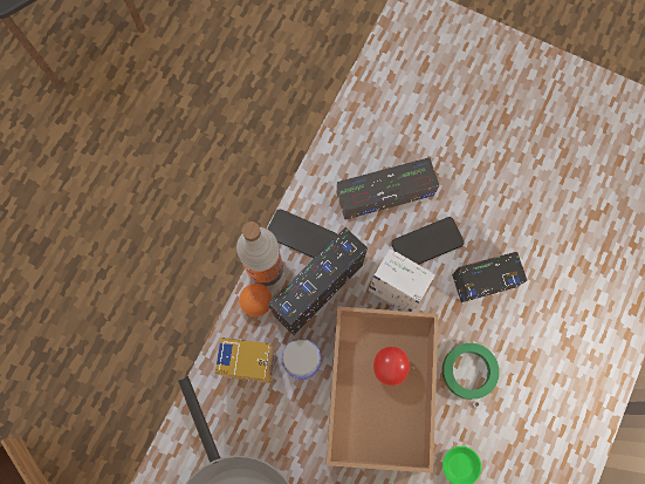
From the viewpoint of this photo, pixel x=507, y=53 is 153 cm away.
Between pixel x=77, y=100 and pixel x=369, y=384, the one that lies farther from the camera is pixel x=77, y=100.
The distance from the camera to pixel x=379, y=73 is 152 cm.
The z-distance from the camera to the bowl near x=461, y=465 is 130 cm.
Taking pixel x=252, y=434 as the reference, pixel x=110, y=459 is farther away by 88 cm.
